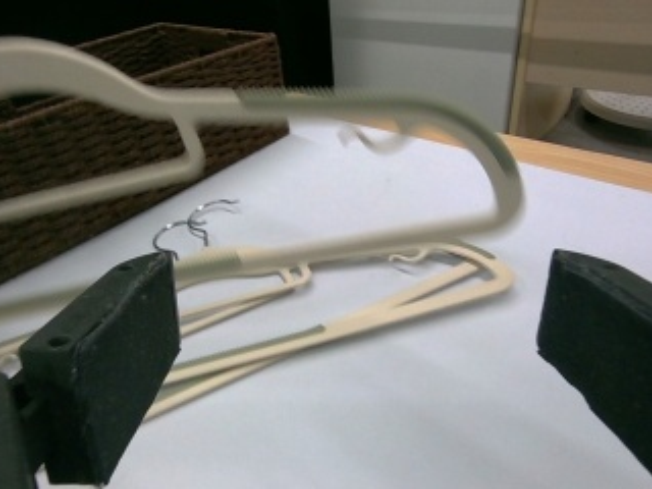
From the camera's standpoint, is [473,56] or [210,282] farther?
[473,56]

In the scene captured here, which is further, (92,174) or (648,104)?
(648,104)

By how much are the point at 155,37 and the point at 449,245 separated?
1.806 ft

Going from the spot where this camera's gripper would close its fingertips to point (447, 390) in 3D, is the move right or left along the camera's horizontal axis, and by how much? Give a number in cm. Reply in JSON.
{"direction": "right", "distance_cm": 6.2}

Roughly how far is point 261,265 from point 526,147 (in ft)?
1.122

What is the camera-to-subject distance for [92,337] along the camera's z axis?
0.065m

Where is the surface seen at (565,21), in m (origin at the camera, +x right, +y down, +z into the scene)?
(0.676, -0.631, 1.251)

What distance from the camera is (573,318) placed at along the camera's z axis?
3.49 inches

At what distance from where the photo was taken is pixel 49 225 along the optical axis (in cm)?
38.7

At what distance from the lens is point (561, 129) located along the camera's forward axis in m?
1.752

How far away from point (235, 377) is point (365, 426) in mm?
86

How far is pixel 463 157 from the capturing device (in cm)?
46.4

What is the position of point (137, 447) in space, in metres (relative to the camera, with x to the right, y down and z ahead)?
(-0.105, 0.114, 0.245)

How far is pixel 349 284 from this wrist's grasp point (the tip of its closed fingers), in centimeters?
22.1

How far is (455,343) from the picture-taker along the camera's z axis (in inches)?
10.91

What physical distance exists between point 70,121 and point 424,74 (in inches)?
54.89

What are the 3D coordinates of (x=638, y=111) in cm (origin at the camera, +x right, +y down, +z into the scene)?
(110.7, -47.3, 157.2)

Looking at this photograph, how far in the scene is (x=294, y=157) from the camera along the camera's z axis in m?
0.511

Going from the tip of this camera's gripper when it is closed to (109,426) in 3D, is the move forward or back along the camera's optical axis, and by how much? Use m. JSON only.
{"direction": "back", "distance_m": 0.043}

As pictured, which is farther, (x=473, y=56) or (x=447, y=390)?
(x=473, y=56)

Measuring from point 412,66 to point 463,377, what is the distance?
4.908 feet

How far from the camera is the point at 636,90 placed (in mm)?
1231

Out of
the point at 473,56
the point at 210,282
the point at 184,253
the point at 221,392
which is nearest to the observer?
the point at 221,392

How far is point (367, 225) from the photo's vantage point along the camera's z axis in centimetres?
38.9

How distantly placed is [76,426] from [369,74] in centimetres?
175.8

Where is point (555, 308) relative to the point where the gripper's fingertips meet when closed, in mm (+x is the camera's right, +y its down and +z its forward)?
(41, 7, -19)

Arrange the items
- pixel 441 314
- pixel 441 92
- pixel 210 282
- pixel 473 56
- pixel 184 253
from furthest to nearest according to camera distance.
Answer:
pixel 441 92
pixel 473 56
pixel 184 253
pixel 210 282
pixel 441 314
